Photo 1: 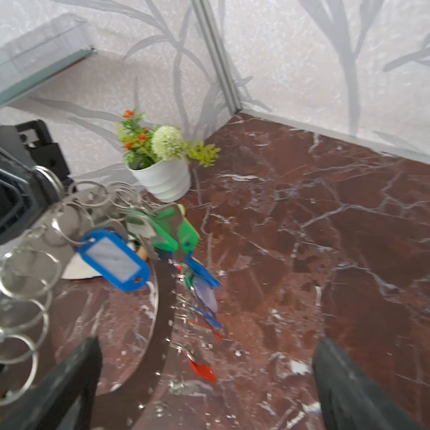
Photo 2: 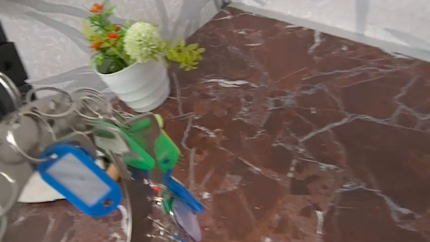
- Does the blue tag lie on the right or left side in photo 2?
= left
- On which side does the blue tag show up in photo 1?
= left
